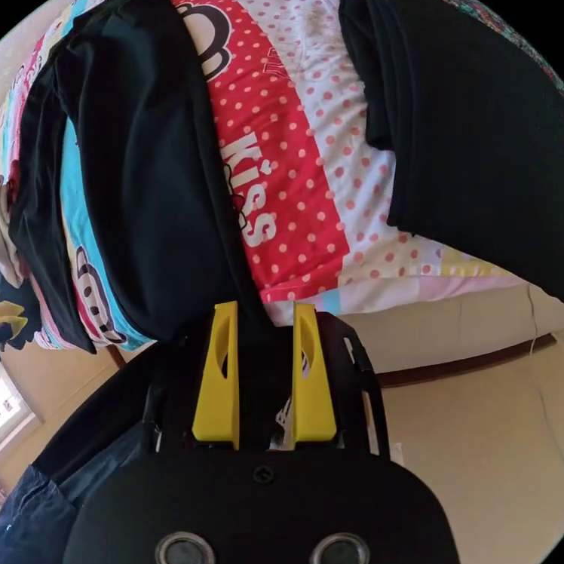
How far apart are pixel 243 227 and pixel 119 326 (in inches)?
12.28

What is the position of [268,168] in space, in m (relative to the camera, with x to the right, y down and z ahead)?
(-0.011, -0.116, 0.200)

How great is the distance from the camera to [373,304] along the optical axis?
228 mm

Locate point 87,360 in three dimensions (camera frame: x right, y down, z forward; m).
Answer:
(-1.538, 0.564, 1.123)

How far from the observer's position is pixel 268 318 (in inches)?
9.63

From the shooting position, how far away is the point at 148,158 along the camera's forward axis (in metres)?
0.21

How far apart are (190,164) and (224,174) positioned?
42mm

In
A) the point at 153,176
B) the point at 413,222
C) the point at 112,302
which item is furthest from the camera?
the point at 112,302

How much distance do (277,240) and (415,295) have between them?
16.5 centimetres

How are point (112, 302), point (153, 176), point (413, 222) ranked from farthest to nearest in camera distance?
point (112, 302), point (153, 176), point (413, 222)

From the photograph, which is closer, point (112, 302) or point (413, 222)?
point (413, 222)

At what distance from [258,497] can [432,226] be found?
0.20 metres

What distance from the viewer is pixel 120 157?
0.689 feet

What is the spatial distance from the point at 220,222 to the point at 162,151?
0.12m

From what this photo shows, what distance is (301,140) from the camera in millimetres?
186

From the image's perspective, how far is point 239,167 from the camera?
0.20 meters

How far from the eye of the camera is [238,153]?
19.8cm

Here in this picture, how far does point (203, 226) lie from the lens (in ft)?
0.71

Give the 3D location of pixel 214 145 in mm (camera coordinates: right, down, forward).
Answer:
(-67, -147, 193)

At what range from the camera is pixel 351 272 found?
0.687 feet

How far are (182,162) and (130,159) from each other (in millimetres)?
89

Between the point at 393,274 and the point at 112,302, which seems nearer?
the point at 393,274
